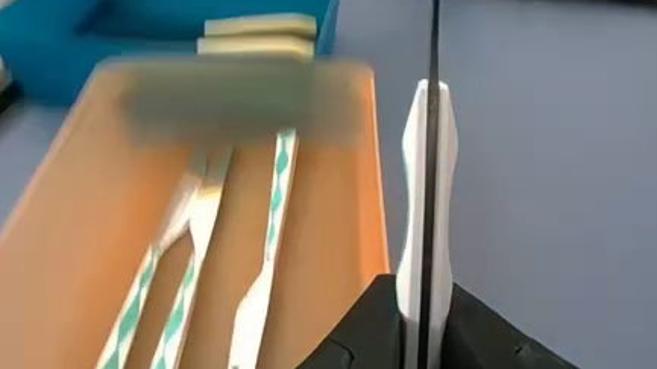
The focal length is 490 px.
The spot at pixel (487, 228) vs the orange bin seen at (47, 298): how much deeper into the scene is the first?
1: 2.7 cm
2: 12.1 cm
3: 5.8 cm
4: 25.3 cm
3

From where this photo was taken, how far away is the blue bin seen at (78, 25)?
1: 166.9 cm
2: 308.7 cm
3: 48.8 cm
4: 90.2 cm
3

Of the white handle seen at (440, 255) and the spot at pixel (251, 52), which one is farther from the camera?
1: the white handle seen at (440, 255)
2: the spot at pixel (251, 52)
2

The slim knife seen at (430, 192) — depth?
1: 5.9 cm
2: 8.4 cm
2

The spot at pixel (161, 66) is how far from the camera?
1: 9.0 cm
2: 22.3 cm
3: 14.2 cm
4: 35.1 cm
4

